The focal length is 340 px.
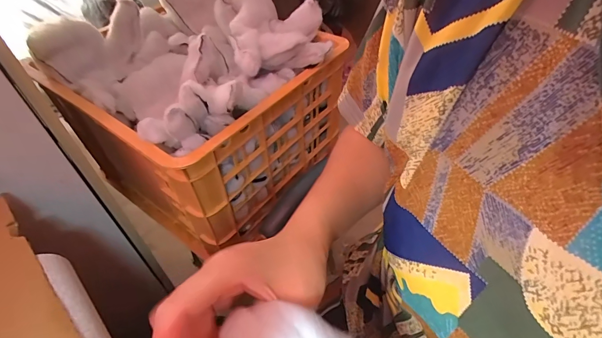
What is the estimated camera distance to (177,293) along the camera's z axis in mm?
184

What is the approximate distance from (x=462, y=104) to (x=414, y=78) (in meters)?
0.040

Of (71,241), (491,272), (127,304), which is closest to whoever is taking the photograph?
(491,272)

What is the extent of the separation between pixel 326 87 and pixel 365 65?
0.279m

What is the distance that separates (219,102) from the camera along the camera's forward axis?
40.8 cm

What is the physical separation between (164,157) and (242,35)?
0.226 metres

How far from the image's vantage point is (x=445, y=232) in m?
0.219

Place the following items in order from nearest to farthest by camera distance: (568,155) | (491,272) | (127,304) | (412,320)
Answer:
1. (568,155)
2. (491,272)
3. (412,320)
4. (127,304)

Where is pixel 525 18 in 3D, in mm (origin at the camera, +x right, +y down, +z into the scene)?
(107, -72, 160)

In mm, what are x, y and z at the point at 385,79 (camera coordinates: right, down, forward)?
(70, -74, 278)

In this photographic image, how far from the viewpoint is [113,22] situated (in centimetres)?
55.1

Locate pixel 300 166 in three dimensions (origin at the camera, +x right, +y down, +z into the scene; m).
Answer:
(-0.001, -0.005, 0.637)

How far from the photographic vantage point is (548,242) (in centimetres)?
16.6

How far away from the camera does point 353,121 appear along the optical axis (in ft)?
1.235

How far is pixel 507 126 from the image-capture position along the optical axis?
174 millimetres

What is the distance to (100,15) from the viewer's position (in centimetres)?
139.0

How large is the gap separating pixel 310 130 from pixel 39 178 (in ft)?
1.322

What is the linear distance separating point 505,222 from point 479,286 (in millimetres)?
49

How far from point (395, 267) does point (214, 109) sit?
27.7 cm

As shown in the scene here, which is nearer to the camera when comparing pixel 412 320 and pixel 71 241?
pixel 412 320

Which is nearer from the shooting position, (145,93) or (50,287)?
(50,287)

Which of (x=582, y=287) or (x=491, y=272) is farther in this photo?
(x=491, y=272)

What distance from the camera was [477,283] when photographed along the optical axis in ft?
0.685
